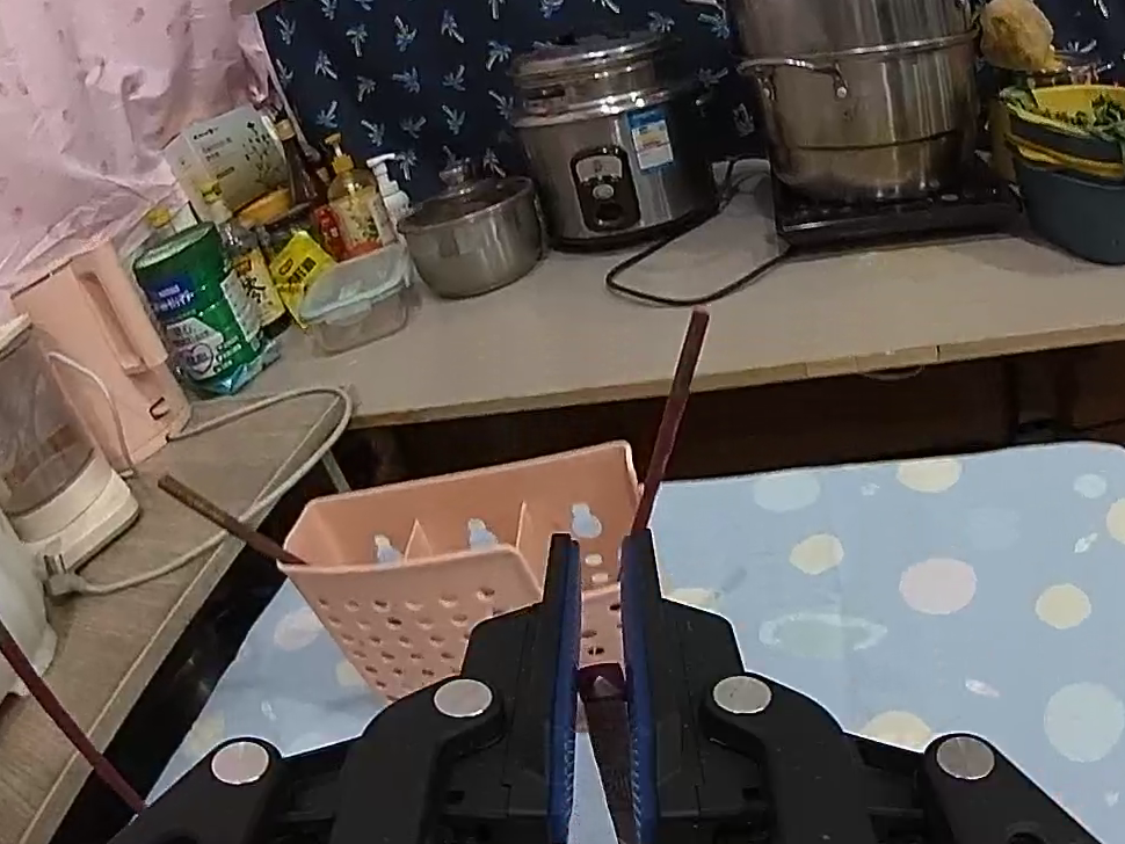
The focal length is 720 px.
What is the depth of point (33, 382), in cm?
55.6
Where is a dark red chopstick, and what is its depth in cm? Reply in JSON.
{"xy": [698, 320], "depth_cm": 33.0}
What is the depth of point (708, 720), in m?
0.070
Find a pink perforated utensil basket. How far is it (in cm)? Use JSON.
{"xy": [396, 624], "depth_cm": 34.7}
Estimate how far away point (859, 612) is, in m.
0.394
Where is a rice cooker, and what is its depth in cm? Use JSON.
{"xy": [608, 122], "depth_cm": 82.6}
